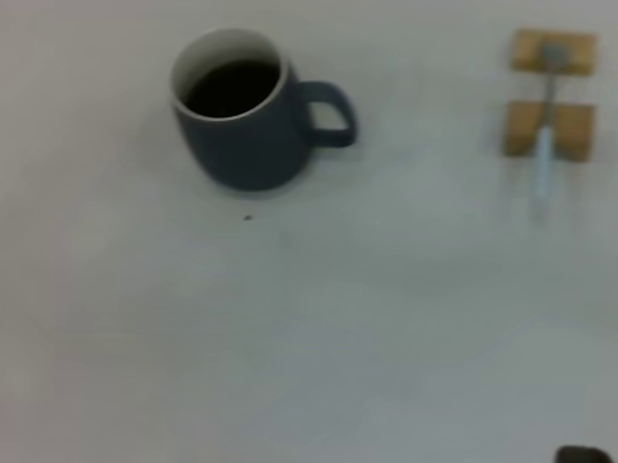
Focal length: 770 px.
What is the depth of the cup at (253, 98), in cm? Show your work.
Real size ≈ 11.1 cm
Edges: (213, 30), (297, 172)
Size in pixels = √((297 - 213)² + (172 - 30)²) = 165 px
Depth = focal length · real size / size in pixels = 770 · 11.1 / 165 = 51.8 cm
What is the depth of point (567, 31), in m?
0.621
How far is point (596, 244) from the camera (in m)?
0.541
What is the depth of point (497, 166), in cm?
57.3
